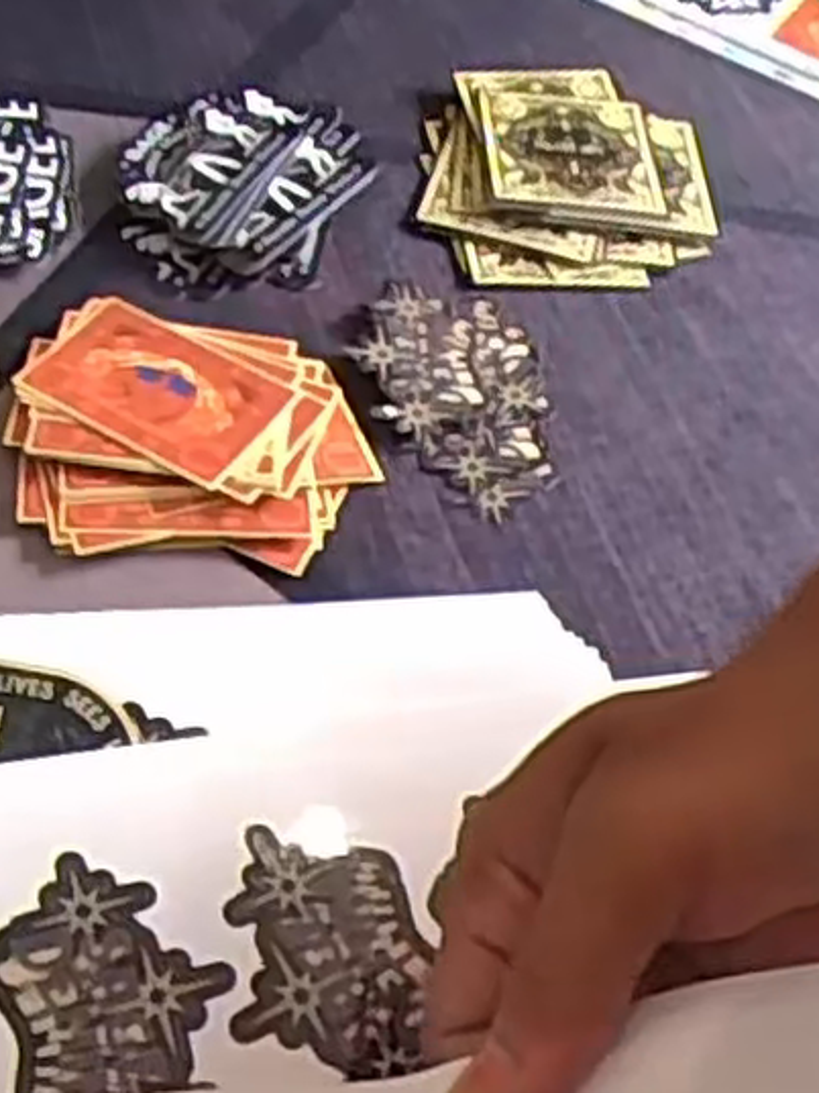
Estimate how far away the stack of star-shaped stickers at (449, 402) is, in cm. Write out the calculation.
Endpoints: (374, 299), (551, 480)
Real size ~ 8.7 cm
Size in pixels = sqrt((551 - 374)**2 + (480 - 299)**2) = 253 px
Focal length ~ 1420 px
Distance = focal length * real size / size in pixels = 1420 * 8.7 / 253 = 48.8 cm
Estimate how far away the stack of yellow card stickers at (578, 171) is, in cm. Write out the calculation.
Endpoints: (414, 215), (716, 215)
Real size ~ 11.9 cm
Size in pixels = 716 - 414 = 302 px
Distance = focal length * real size / size in pixels = 1420 * 11.9 / 302 = 56.0 cm
